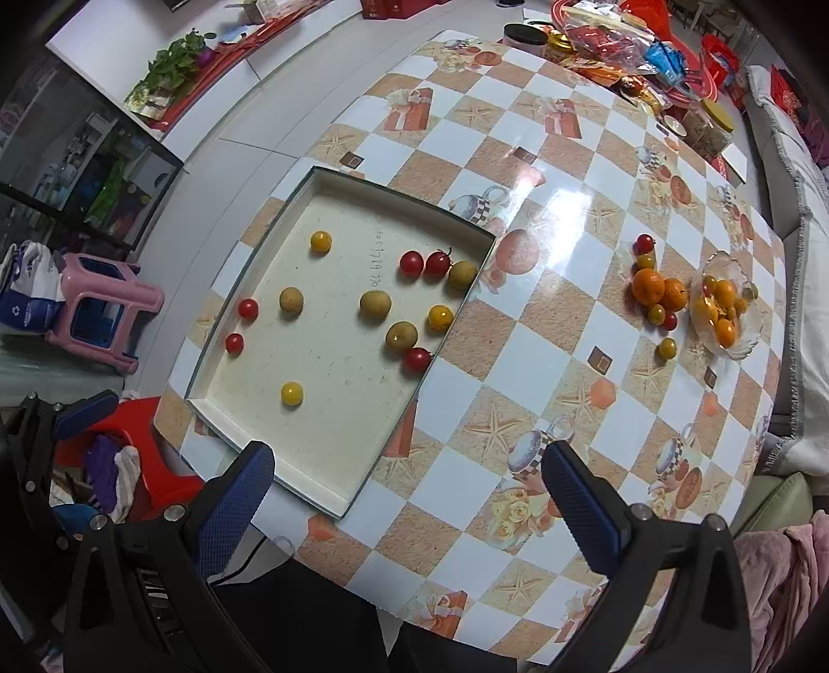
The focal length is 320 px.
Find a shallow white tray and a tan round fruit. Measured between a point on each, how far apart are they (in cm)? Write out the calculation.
Shallow white tray: pixel (326, 442), depth ≈ 28.7 cm
Tan round fruit: pixel (375, 302), depth ≈ 27.6 cm
Offset in the image plane ≈ 13.8 cm
Depth offset = 28.7 - 27.6 = 1.1 cm
Total distance = sqrt(offset in the image plane^2 + depth offset^2) = sqrt(13.8^2 + 1.1^2) = 13.8 cm
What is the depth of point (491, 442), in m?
0.273
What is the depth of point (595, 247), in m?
0.279
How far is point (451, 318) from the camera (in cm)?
27.1
